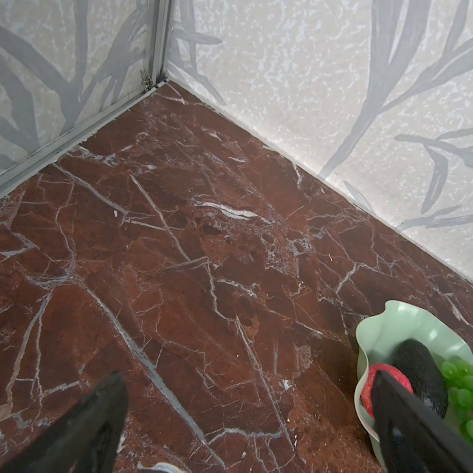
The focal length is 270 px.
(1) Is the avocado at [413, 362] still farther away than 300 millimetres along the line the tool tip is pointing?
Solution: No
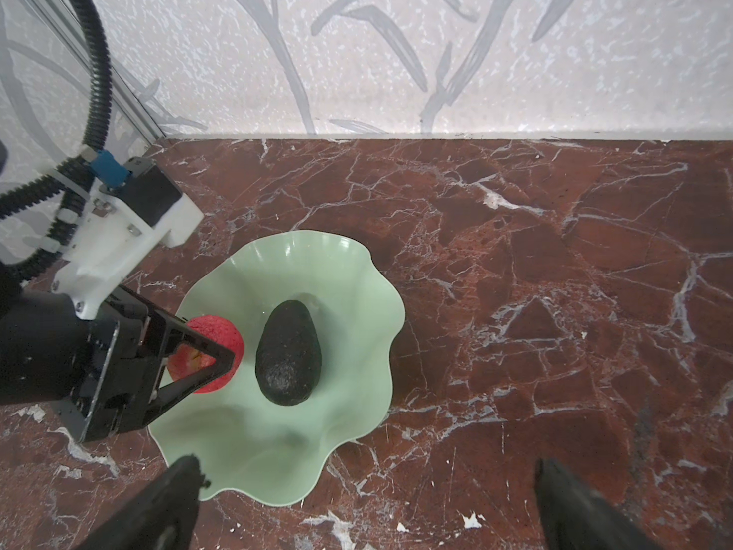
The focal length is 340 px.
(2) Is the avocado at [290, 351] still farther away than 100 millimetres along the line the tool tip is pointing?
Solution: Yes
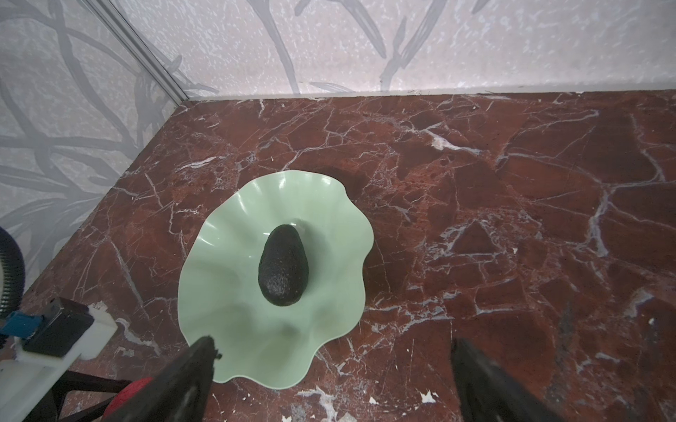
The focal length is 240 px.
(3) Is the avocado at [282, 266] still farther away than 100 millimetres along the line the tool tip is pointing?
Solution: Yes
